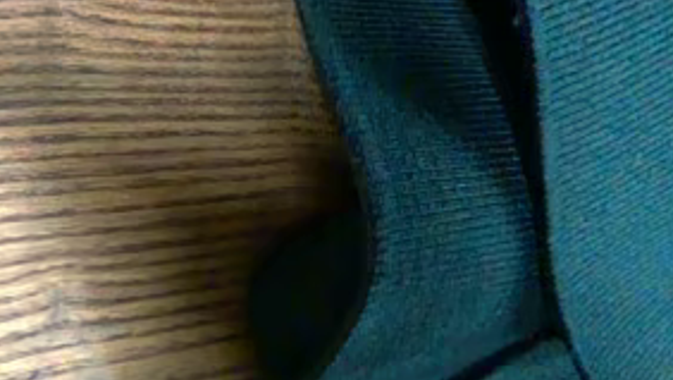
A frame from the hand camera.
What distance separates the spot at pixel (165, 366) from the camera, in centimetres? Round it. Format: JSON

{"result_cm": 12}

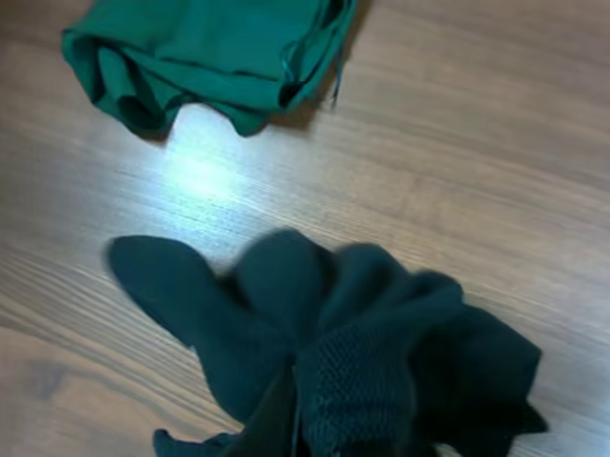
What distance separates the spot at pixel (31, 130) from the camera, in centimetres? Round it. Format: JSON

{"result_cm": 50}

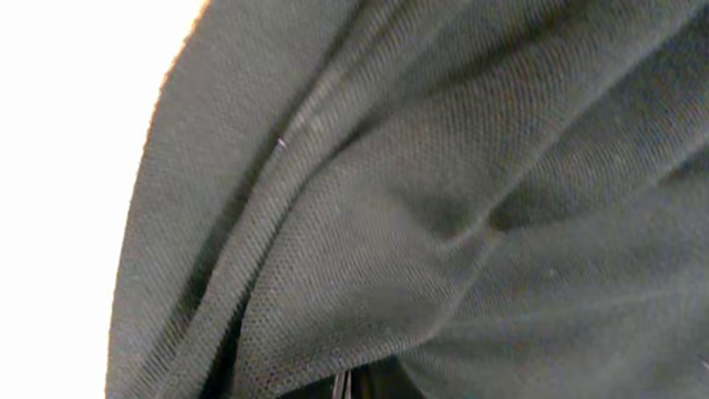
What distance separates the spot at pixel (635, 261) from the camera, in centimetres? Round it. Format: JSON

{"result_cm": 11}

